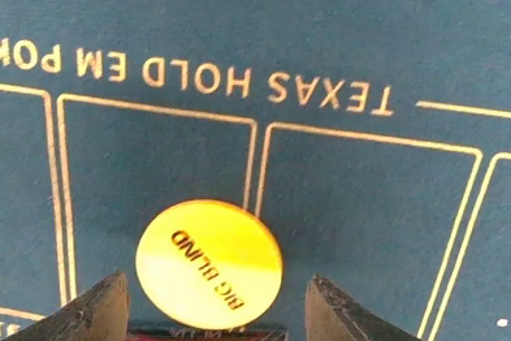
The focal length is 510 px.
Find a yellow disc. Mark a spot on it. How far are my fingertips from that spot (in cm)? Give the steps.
Where the fingertips would meet: at (214, 287), depth ≈ 14.9 cm
Yellow disc: at (208, 260), depth ≈ 16.7 cm
Ahead = object depth − fingertip depth = 16.7 − 14.9 = 1.8 cm
Right of the fingertips ≈ -0.2 cm
Down from the fingertips ≈ -0.6 cm
Total distance = √(ahead² + right² + down²) = √(1.8² + (-0.2)² + (-0.6)²) = 1.9 cm
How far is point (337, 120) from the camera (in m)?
0.142
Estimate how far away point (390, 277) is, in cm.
16.2
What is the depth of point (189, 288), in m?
0.173
